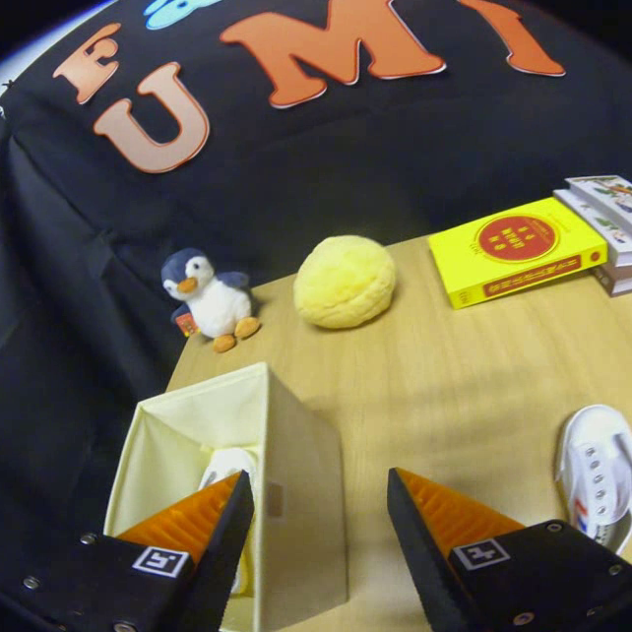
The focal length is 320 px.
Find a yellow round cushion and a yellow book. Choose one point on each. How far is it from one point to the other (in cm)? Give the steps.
Yellow round cushion: at (345, 282), depth ≈ 42.8 cm
Yellow book: at (528, 245), depth ≈ 36.5 cm
Difference across the image ≈ 26.9 cm
Depth difference = 42.8 - 36.5 = 6.3 cm
Straight-line distance = sqrt(difference across the image^2 + depth difference^2) = sqrt(26.9^2 + 6.3^2) = 27.6 cm
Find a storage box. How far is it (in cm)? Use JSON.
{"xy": [239, 410], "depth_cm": 29.6}
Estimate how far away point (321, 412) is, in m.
0.414
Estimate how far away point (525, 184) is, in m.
0.470
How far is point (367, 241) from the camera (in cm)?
45.2
